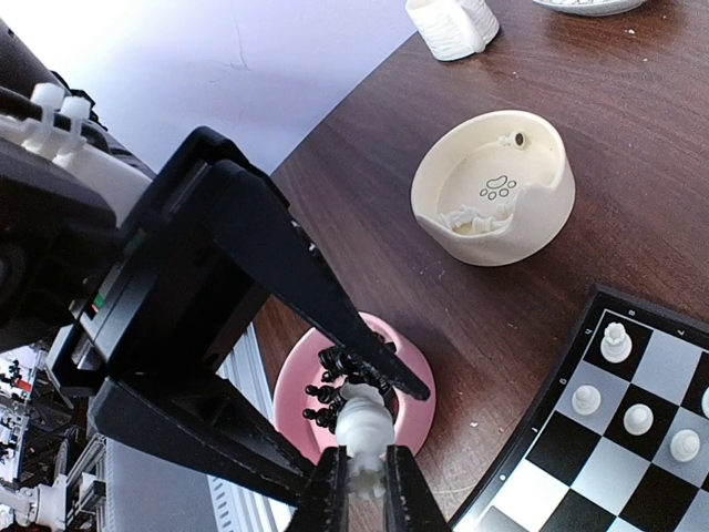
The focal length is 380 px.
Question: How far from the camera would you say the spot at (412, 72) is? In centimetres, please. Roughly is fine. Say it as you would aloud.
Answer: forty-eight centimetres

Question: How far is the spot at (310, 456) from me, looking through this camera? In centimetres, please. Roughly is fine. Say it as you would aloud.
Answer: twenty-six centimetres

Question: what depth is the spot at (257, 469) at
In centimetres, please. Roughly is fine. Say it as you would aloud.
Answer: nine centimetres

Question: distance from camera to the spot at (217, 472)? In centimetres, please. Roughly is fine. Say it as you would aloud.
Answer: nine centimetres

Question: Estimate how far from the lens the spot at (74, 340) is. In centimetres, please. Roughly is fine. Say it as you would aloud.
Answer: ten centimetres

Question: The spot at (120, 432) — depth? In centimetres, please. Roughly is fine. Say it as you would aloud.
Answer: nine centimetres

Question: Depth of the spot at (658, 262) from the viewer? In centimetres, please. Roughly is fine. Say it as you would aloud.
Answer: eighteen centimetres

